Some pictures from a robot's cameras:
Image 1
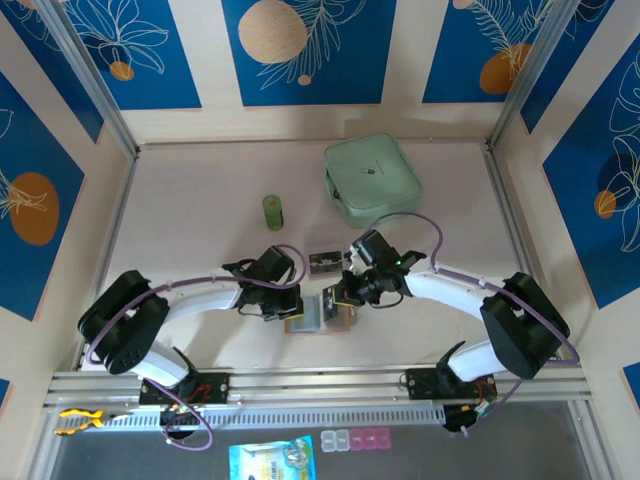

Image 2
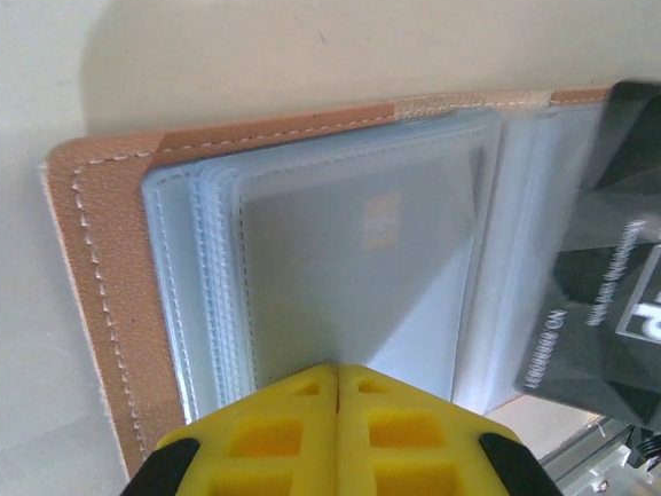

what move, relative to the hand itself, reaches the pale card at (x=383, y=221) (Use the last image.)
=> Right: 0.3 inches; up: 1.4 inches; forward: 0.2 inches
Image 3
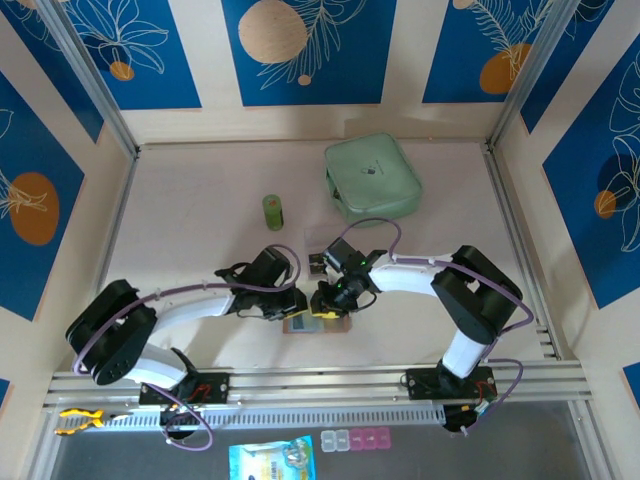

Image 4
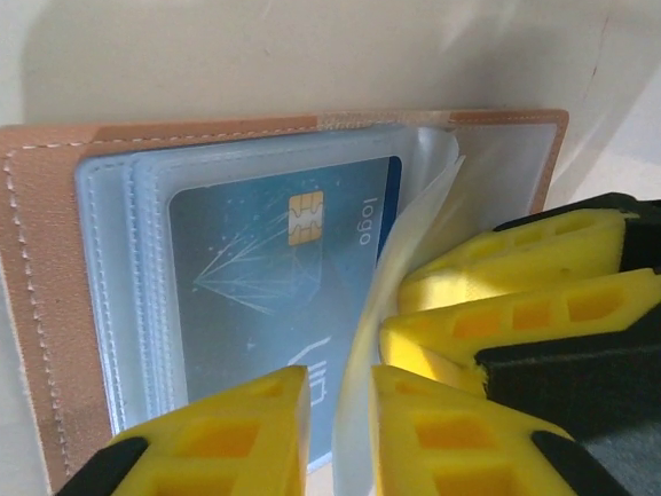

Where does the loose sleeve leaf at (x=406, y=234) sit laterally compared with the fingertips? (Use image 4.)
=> Right: 0.7 inches
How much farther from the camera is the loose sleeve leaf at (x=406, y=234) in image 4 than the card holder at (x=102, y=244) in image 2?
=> 2.2 inches
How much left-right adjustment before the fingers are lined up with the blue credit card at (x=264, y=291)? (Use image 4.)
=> Left: 0.6 inches
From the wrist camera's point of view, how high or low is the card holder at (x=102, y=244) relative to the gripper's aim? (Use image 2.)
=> Up: 1.6 inches
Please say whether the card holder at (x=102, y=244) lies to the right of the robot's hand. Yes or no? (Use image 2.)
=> No
